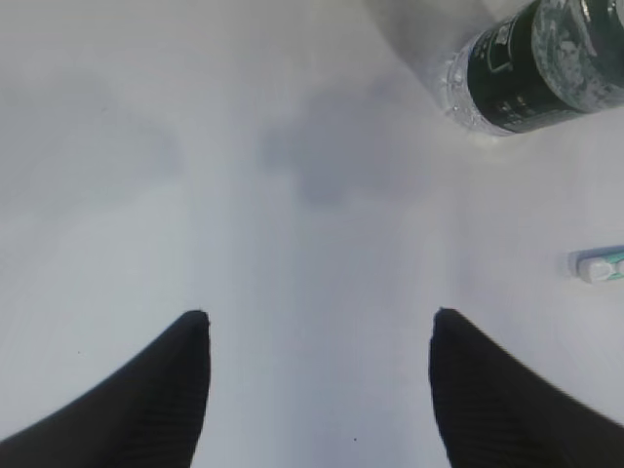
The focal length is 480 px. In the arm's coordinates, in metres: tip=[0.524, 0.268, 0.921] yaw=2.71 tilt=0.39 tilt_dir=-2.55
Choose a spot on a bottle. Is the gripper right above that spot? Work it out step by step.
Bottle: pixel (547, 67)
Where the gripper would land: (260, 264)
Gap right in the picture: about 0.109 m
Gap up in the picture: about 0.091 m
Picture right, in the arm's axes = (cos(yaw), sin(yaw)) = (cos(2.71), sin(2.71)) = (-0.908, 0.418)
Picture up, in the arm's axes = (-sin(yaw), cos(yaw)) = (-0.418, -0.908)
Move = gap right * picture right + gap up * picture up = 0.109 * (-0.908, 0.418) + 0.091 * (-0.418, -0.908) = (-0.137, -0.037) m
Target = tip + move = (0.524, 0.268) + (-0.137, -0.037) = (0.387, 0.231) m
Distance to move = sqrt((-0.137)^2 + (-0.037)^2) = 0.142 m
Lined up (within 0.02 m)? 0.142 >= 0.02, so no
